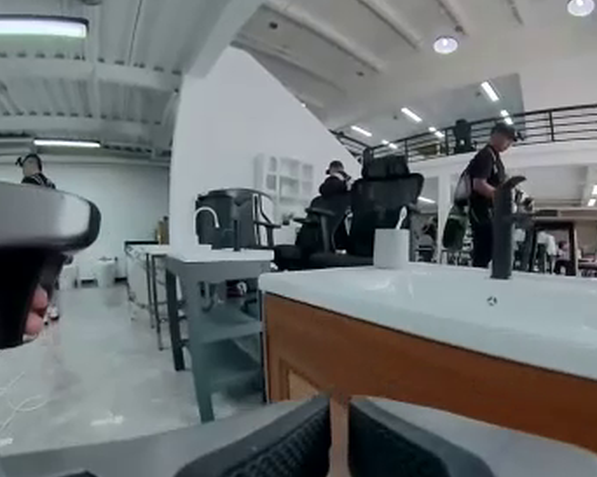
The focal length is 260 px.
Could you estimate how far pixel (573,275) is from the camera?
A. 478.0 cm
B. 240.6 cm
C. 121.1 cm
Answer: C. 121.1 cm
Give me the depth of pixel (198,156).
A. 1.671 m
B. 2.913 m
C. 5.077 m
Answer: B. 2.913 m
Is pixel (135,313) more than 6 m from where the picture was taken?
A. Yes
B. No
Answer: B. No
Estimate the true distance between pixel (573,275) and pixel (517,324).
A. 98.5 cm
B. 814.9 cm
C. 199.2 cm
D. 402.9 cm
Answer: C. 199.2 cm
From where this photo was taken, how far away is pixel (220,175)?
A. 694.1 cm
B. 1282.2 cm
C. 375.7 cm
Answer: C. 375.7 cm
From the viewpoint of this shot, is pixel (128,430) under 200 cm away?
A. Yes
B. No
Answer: A. Yes
